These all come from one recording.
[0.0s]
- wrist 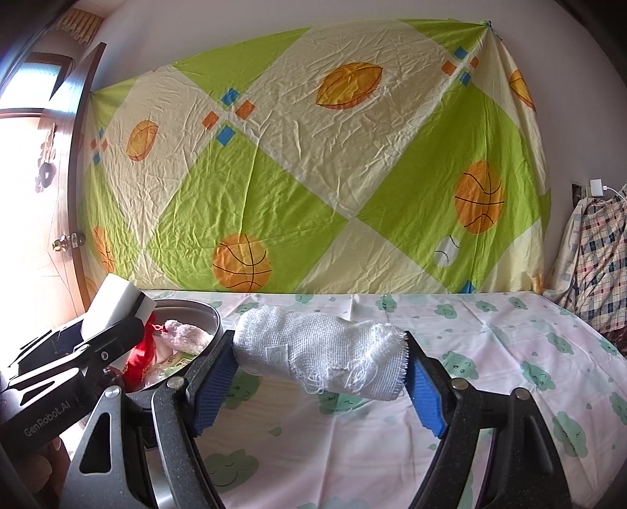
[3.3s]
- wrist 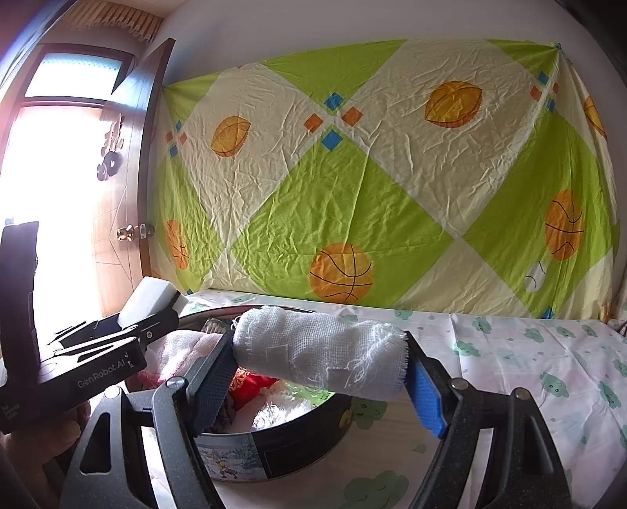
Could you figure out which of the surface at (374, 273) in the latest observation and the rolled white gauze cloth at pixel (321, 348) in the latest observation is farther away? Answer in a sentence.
The surface at (374, 273) in the latest observation is further away.
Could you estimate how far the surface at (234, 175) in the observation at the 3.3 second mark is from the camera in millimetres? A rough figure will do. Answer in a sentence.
That's 572 mm.
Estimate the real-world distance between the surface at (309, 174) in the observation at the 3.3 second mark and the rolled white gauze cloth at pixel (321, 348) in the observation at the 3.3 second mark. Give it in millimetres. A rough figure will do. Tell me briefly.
roughly 469 mm
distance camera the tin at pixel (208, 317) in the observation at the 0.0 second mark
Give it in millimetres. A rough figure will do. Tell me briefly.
Close to 334 mm.
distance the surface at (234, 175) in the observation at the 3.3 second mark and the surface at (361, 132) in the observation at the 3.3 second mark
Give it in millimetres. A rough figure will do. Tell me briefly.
Around 337 mm.
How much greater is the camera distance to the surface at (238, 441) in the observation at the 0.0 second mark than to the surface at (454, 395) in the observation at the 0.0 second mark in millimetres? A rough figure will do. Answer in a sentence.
The surface at (238, 441) in the observation at the 0.0 second mark is 106 mm farther back.
